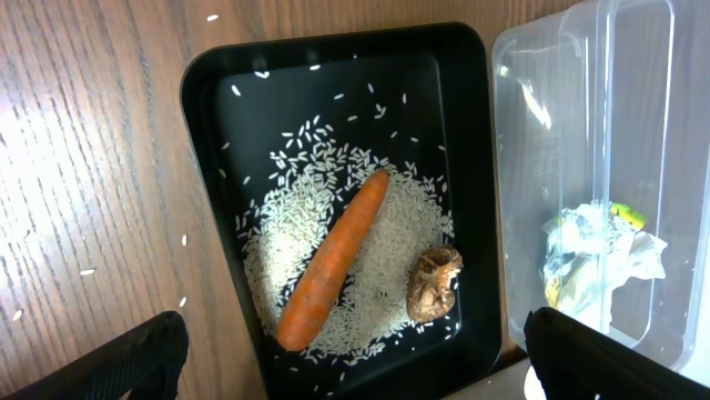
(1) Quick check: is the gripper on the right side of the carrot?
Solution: Yes.
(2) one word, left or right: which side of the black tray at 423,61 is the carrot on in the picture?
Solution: left
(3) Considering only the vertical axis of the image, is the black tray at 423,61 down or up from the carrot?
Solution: up
